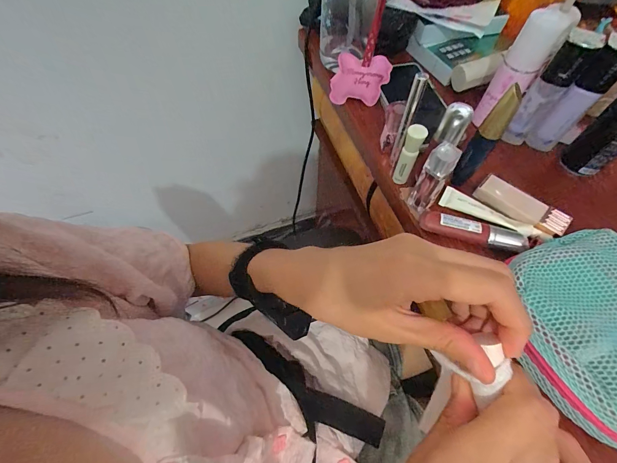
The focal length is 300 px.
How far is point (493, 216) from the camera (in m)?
0.314
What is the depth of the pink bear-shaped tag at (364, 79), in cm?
41.0
